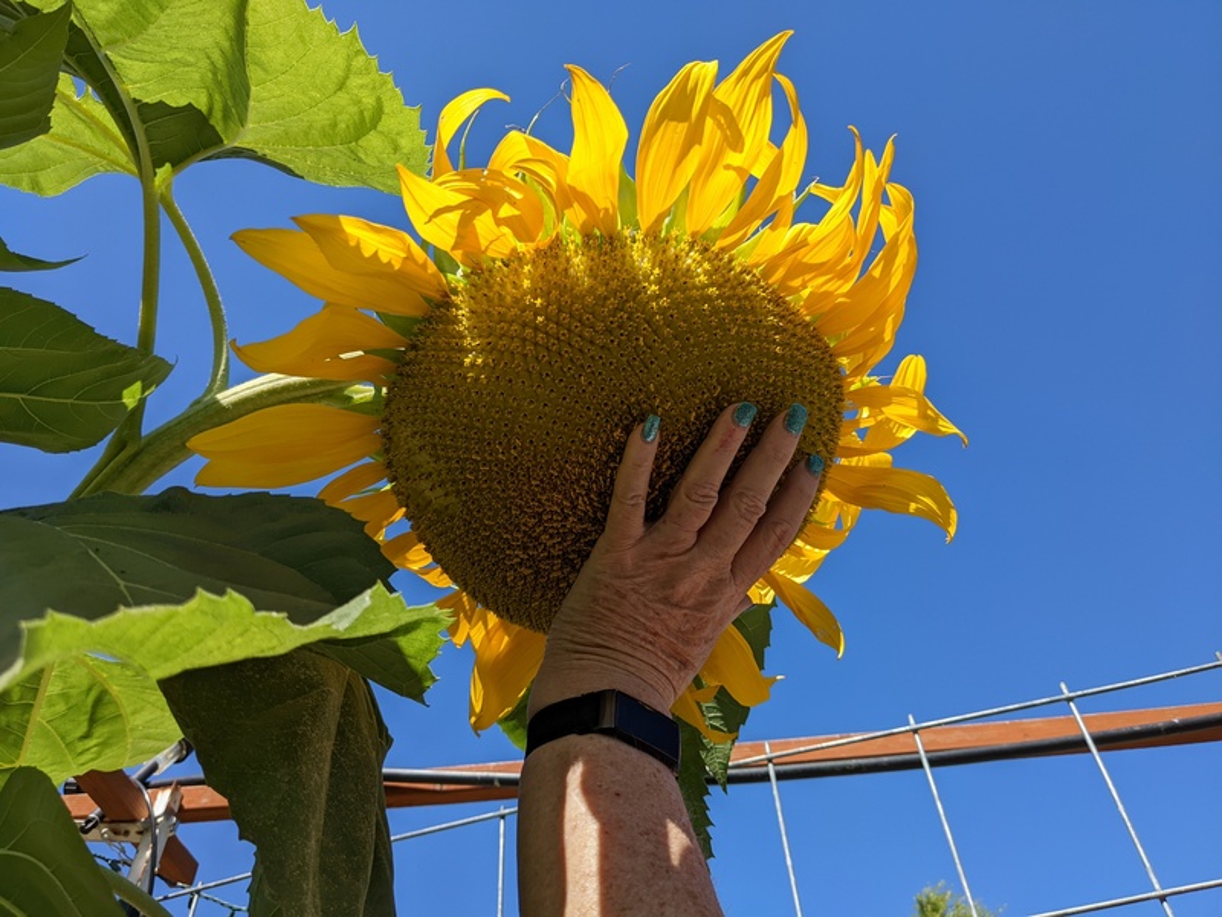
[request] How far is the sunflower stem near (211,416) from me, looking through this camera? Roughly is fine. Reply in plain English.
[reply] Somewhere near 73 centimeters.
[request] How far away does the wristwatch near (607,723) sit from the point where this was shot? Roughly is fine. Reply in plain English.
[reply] Its depth is about 74 centimeters.
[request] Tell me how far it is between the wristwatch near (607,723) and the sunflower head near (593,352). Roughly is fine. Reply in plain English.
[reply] I get 16 centimeters.
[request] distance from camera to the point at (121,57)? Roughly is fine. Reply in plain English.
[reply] Somewhere near 73 centimeters.
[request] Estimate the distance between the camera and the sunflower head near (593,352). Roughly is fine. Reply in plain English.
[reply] It's roughly 70 centimeters from the lens.
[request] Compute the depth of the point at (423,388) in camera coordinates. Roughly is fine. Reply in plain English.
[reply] 73 centimeters or so.
